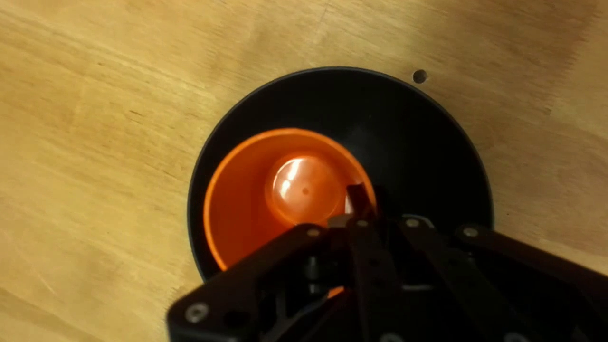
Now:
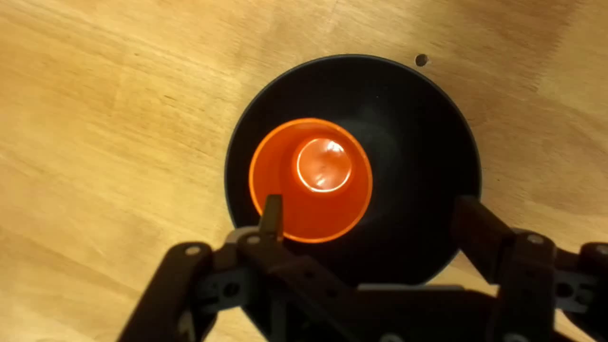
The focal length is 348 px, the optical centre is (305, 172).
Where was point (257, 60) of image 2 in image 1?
[235, 73]
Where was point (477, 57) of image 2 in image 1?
[482, 74]
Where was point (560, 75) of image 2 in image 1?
[576, 96]
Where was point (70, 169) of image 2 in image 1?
[19, 191]
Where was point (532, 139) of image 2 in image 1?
[545, 167]
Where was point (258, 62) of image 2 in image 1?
[236, 75]
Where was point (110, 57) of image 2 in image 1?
[71, 67]
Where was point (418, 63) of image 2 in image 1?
[416, 80]
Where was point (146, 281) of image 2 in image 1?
[101, 323]
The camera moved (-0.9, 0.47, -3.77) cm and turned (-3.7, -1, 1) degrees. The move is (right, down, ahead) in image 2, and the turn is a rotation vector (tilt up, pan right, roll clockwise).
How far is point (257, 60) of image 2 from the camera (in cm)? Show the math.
Match in image 1: (235, 73)
Lens distortion: small
With the camera's turn undone = (235, 73) rotated by (3.7, 1, -1) degrees = (238, 50)
Disparity in x = 238 − 257 = -19 px
Pixels from centre = 238 − 305 = -67 px
Depth = (focal length × move right − pixels from centre × move ahead) / disparity = (348 × (-0.9) − (-67) × (-3.77)) / (-19) = (-313.2 − 252.59) / (-19) = -565.79 / (-19) = 29.8 cm
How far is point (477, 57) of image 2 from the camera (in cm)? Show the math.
Match in image 1: (482, 74)
Lens distortion: small
With the camera's turn undone = (482, 74) rotated by (3.7, 1, -1) degrees = (492, 45)
Disparity in x = 492 − 477 = 15 px
Pixels from centre = 492 − 305 = 187 px
Depth = (focal length × move right − pixels from centre × move ahead) / disparity = (348 × (-0.9) − 187 × (-3.77)) / 15 = (-313.2 − (-704.99)) / 15 = 391.79 / 15 = 26.1 cm
